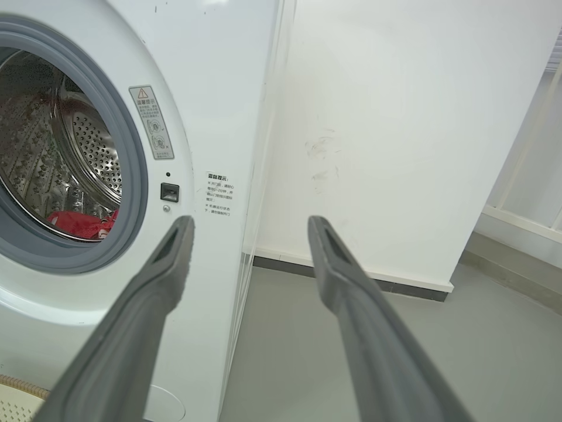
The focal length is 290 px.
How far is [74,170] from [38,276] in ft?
1.320

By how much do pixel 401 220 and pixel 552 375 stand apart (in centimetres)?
57.2

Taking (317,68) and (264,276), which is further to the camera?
(264,276)

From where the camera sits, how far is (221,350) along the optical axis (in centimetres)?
41.0

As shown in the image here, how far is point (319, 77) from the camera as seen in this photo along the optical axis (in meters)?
0.823

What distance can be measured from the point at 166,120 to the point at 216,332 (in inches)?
11.31

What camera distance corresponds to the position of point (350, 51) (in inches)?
31.22

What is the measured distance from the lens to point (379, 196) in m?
0.938

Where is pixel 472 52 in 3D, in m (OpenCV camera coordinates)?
(0.491, -0.409, 0.777)

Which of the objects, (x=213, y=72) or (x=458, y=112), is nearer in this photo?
(x=213, y=72)

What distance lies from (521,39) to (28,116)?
122.2 cm

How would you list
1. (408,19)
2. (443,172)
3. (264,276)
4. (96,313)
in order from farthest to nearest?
(264,276)
(443,172)
(408,19)
(96,313)

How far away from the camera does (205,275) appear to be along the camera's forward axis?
14.09 inches

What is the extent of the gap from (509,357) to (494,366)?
0.075 metres

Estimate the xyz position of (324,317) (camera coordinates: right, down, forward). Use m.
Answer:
(0.126, 0.318, 0.880)

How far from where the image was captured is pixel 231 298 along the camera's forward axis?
14.69 inches

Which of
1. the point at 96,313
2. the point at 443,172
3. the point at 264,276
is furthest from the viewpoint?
the point at 264,276

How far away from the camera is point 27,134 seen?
59.3 cm

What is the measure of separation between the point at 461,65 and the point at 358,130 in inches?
11.67

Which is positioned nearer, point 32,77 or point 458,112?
point 32,77

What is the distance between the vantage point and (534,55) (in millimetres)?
771

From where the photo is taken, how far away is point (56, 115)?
2.171ft

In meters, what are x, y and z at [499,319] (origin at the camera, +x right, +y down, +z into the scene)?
(0.727, 0.361, 1.025)
